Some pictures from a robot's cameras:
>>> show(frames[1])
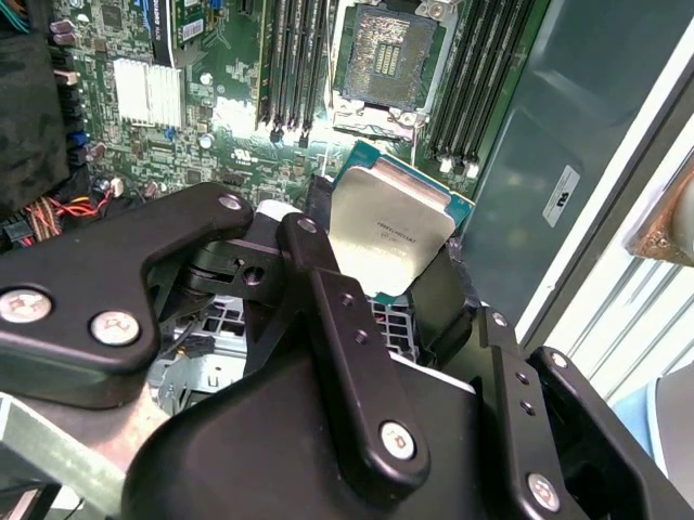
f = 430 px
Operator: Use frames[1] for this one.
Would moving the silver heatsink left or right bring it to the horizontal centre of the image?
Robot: Right.
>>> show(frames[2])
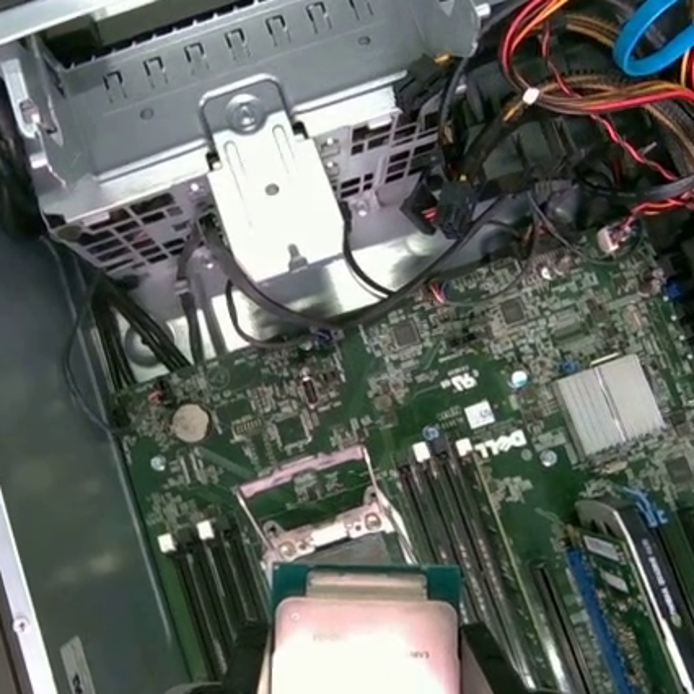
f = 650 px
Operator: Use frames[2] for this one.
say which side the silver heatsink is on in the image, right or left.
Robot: Right.
